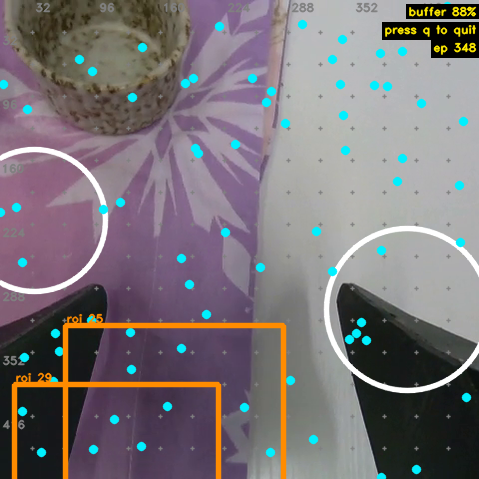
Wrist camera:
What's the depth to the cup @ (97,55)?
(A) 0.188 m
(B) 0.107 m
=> A
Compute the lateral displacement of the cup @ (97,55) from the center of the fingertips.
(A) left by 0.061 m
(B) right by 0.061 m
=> A
